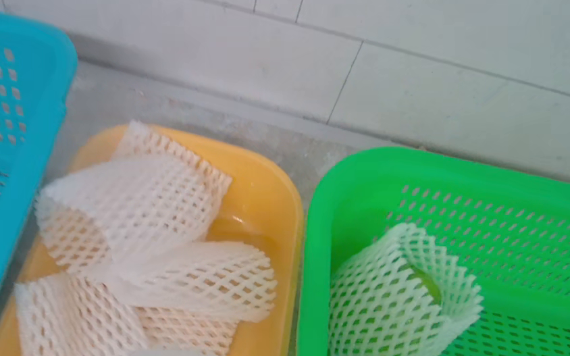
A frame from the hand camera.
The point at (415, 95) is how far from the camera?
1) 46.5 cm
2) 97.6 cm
1)
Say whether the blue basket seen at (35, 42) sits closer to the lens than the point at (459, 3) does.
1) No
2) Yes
2)
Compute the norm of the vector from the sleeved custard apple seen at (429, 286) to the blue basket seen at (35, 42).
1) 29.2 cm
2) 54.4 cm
1)
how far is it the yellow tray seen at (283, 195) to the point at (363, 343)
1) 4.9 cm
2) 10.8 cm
2)
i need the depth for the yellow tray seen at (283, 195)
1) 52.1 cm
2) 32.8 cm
2)
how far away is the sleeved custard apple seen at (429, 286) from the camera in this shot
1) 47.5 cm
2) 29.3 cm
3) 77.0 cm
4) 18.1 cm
2)
